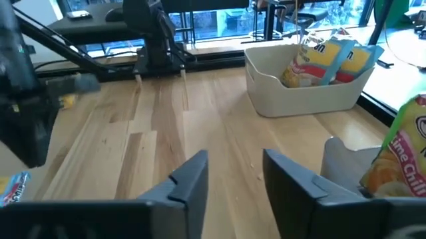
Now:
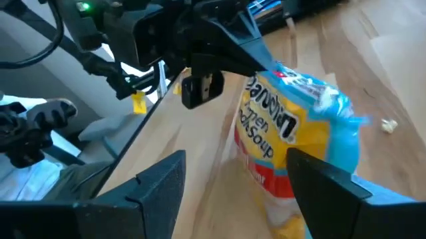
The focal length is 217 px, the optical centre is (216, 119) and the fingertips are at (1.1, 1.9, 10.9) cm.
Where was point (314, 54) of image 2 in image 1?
[148, 111]
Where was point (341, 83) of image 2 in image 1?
[158, 139]
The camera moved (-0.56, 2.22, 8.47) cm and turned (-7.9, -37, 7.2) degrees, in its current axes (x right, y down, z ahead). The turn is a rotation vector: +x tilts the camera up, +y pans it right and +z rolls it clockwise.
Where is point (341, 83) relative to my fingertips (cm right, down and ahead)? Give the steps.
Same point in image 1: (158, 139)
Lens distortion: small
With the camera's turn undone = (158, 139) rotated by (7.9, 37, -7.2) degrees = (305, 106)
Shift in x = 305 - 341 = -36 px
Pixels from centre = 305 - 216 = 89 px
Depth = (focal length * move right - pixels from centre * move ahead) / shift = (217 * (-0.56) - 89 * 8.47) / (-36) = (-121.52 - 753.83) / (-36) = -875.35 / (-36) = 24.3 cm
Right of the camera = (x - centre x) * depth / focal length = (341 - 216) * 24.3 / 217 = 14.0 cm
Down from the camera = (y - centre y) * depth / focal length = (83 - 119) * 24.3 / 217 = -4.0 cm
From the fingertips = (right, down, depth) - fingertips = (14.0, -4.0, 24.3) - (1.1, 1.9, 10.9) = (12.9, -5.9, 13.4) cm
Between the fingers? no
